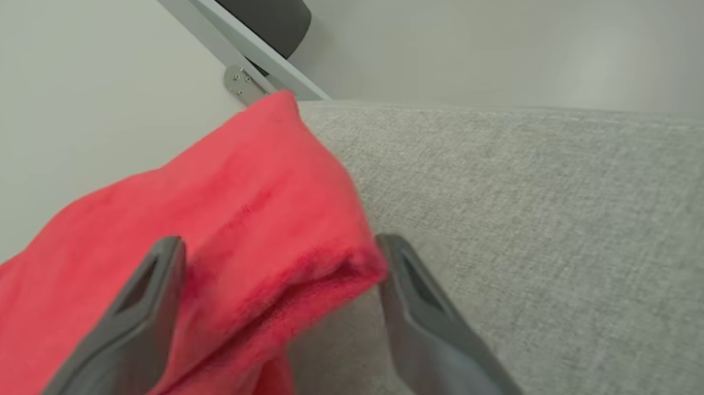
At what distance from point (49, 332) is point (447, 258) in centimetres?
13.3

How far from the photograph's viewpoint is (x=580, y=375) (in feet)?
0.404

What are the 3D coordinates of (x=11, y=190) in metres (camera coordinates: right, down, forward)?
(-0.373, -0.008, 0.472)

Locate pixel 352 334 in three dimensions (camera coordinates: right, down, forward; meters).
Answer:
(0.000, 0.044, 0.154)

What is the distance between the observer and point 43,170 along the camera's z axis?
1.615 feet

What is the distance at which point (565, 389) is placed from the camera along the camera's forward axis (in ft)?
0.403

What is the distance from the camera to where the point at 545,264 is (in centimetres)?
14.4

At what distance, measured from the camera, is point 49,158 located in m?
0.495

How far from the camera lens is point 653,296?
0.420 ft

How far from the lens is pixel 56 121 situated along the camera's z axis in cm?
49.4

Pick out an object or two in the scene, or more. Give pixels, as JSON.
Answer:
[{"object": "garment", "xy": [224, 251]}]

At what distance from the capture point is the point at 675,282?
0.128 meters

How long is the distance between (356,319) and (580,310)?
0.202ft

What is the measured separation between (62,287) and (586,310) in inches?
6.39

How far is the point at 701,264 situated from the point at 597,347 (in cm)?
3.1
